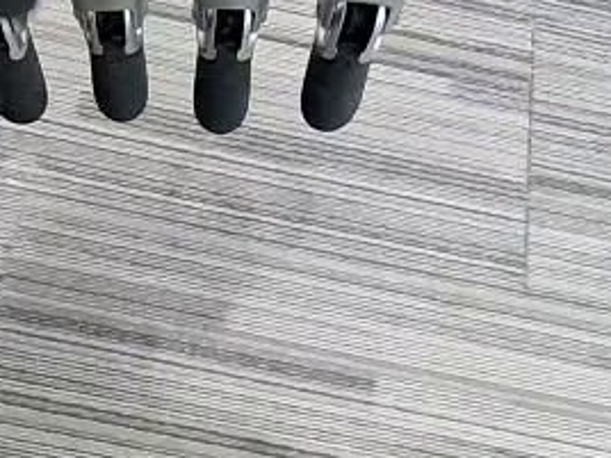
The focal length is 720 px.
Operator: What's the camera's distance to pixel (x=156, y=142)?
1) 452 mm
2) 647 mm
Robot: 2)
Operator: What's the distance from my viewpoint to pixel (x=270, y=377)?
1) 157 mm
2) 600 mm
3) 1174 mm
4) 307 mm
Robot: 2)
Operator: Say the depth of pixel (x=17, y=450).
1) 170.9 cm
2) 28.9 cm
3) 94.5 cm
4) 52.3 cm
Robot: 4)
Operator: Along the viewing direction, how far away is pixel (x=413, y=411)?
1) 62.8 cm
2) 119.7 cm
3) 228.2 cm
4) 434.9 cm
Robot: 1)
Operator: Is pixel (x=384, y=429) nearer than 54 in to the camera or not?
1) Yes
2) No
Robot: 1)
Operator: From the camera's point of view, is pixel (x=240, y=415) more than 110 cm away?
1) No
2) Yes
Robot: 1)
